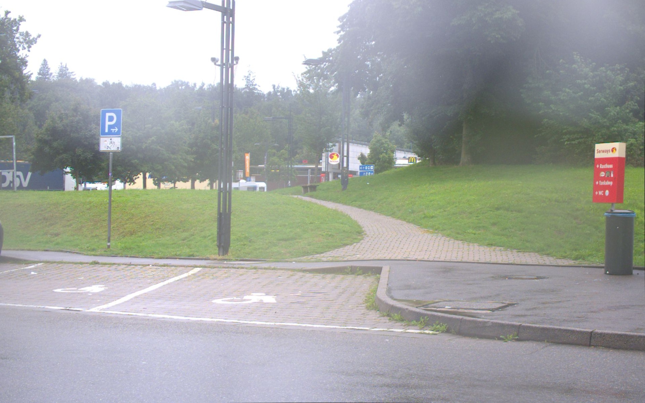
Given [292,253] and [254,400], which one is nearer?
[254,400]

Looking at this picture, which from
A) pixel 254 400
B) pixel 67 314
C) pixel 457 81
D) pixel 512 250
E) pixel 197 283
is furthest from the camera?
pixel 457 81

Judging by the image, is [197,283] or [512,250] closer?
[197,283]

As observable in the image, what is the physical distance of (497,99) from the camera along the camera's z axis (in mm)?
45107

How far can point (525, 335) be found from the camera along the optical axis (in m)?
11.3

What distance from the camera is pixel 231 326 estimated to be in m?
13.0

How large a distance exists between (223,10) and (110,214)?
865cm

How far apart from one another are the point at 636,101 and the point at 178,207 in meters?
21.9

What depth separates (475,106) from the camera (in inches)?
1766

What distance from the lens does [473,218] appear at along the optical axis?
28483 millimetres

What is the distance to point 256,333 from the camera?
12.1m

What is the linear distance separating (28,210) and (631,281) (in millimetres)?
19363

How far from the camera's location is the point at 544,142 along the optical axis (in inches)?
1878

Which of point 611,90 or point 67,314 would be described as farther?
point 611,90

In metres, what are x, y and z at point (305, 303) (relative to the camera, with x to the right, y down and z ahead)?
(-0.20, 1.41, 15.34)

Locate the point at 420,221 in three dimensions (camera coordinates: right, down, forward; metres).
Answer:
(2.66, 0.64, 30.44)

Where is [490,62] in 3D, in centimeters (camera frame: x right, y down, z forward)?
(646, -509, 4379)

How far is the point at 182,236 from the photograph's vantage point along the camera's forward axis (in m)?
26.8

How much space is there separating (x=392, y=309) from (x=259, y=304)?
2301mm

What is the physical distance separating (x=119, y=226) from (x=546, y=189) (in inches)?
463

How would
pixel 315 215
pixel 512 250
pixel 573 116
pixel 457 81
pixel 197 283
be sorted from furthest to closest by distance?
pixel 457 81, pixel 573 116, pixel 315 215, pixel 512 250, pixel 197 283

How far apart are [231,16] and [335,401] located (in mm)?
15993

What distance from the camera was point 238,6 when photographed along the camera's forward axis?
2313 cm
